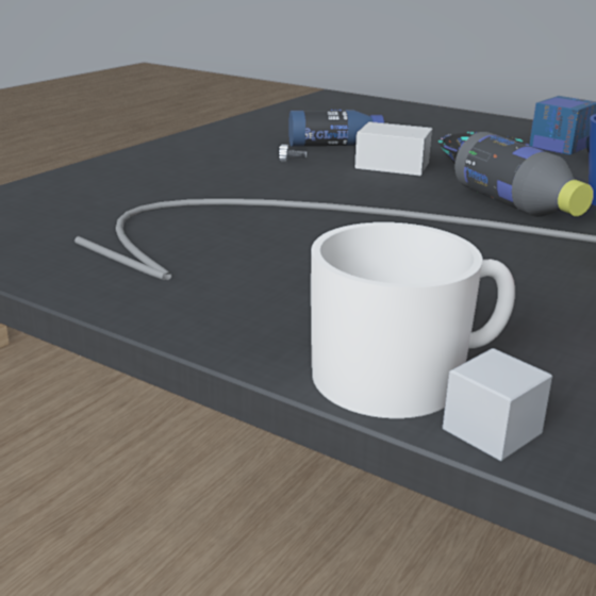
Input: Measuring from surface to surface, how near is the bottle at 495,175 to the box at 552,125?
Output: 17.3 cm.
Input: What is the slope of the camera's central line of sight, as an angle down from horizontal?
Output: 25 degrees.
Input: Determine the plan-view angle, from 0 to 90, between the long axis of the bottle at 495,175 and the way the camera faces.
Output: 29 degrees.
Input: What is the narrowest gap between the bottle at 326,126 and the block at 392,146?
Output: 3.2 cm.
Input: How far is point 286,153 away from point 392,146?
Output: 12.3 cm.
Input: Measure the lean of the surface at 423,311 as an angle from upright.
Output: 1 degree.
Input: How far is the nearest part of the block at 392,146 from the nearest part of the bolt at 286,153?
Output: 5.8 cm.
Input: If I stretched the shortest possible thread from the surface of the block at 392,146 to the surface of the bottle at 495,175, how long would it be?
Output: 6.2 cm.
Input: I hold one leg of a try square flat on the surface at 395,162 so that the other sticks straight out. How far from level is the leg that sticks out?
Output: 0 degrees.
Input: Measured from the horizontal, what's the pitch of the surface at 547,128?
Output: 90 degrees.
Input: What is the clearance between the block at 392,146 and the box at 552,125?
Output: 16.3 cm.
